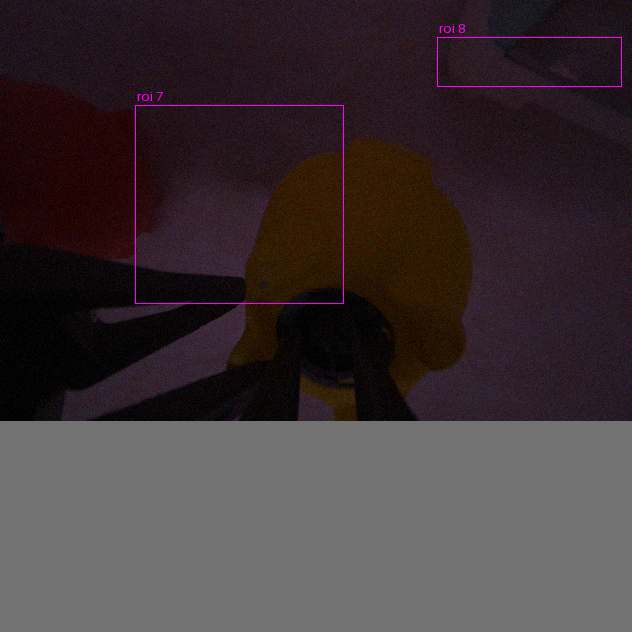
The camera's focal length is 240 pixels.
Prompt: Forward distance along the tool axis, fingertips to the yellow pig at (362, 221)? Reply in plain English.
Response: 9 mm.

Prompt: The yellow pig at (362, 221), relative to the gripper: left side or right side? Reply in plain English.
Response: Right.

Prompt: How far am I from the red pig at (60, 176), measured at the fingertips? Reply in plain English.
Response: Something like 159 mm.

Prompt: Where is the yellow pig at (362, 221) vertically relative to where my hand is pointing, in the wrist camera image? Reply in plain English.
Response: 47 mm up in the wrist view.

